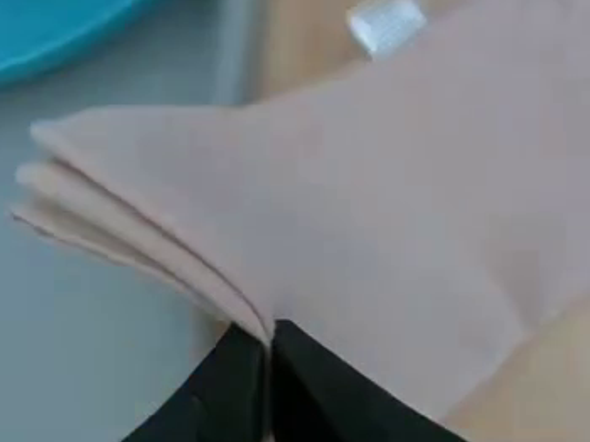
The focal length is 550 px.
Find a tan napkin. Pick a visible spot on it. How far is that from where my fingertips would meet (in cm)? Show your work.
Where the fingertips would meet: at (270, 347), depth ≈ 11.0 cm
Tan napkin: at (402, 206), depth ≈ 18.9 cm
Forward = object depth − fingertip depth = 18.9 − 11.0 = 7.9 cm
Right of the fingertips ≈ 5.3 cm
Down from the fingertips ≈ -3.5 cm
Straight-line distance = √(forward² + right² + down²) = √(7.9² + 5.3² + (-3.5)²) = 10.1 cm
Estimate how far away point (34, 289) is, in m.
0.214
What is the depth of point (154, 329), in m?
0.205
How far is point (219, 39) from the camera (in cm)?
23.3
